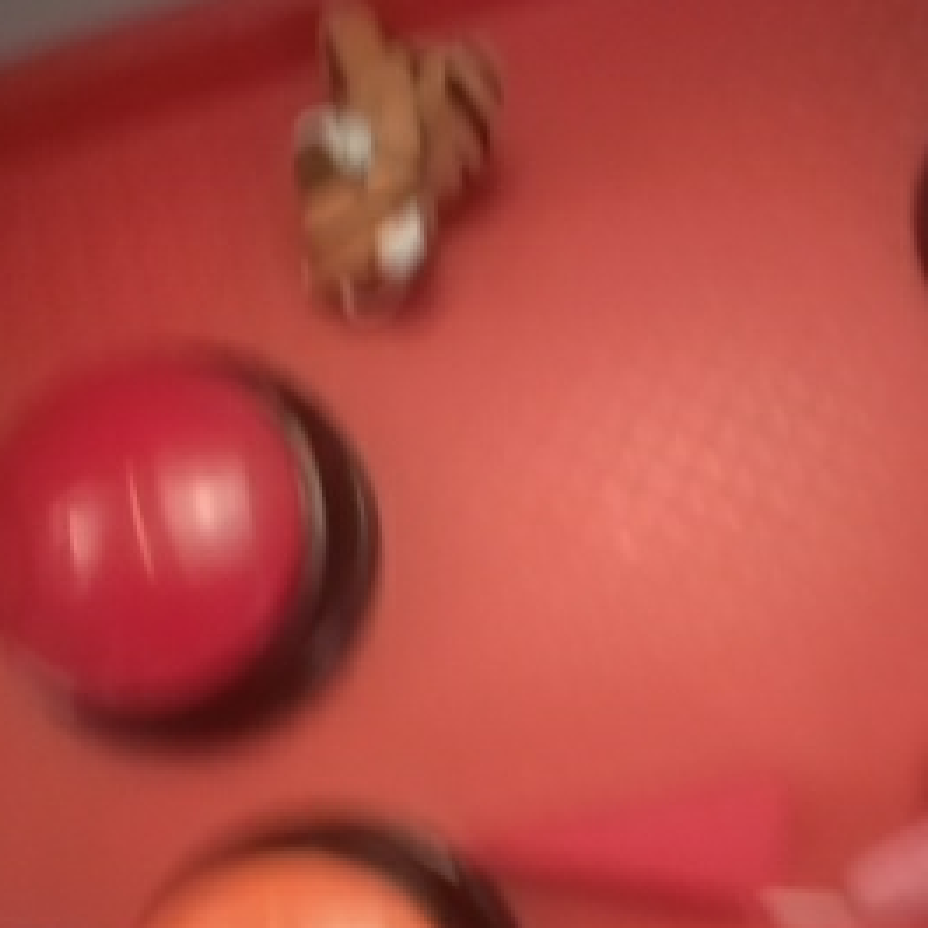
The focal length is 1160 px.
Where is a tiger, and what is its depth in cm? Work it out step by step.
Position in the image: (383, 155)
Endpoints: (356, 312), (414, 45)
Size in pixels = √((414 − 356)² + (312 − 45)²) = 273 px
Physical size ≈ 5.8 cm
Depth = focal length × physical size / size in pixels = 1160 × 5.8 / 273 = 24.6 cm
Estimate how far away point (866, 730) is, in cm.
24.4
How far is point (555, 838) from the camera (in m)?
0.223
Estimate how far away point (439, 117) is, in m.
0.233
